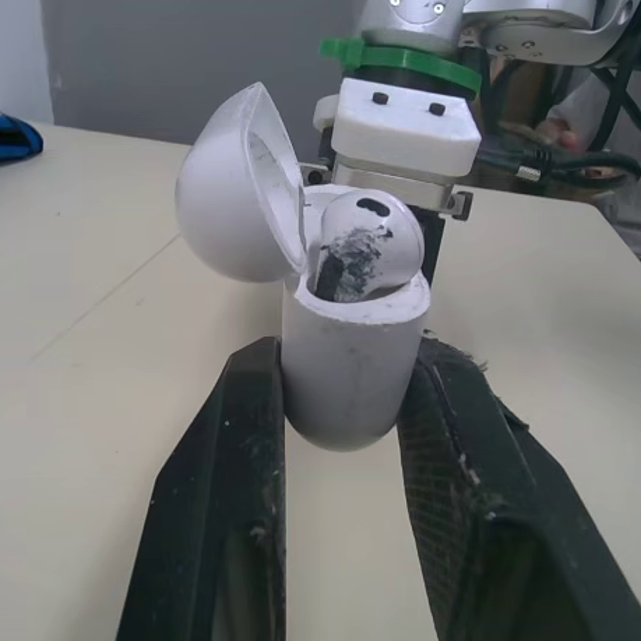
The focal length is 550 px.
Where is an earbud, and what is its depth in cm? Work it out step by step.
Location: (373, 243)
Edges: (322, 242), (423, 253)
Size in pixels = √((423 − 322)² + (253 − 242)²) = 102 px
Physical size ≈ 1.4 cm
Depth = focal length × physical size ÷ size in pixels = 550 × 1.4 ÷ 102 = 7.5 cm
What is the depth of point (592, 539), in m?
0.06
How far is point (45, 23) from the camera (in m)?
0.75
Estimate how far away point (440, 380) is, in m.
0.07
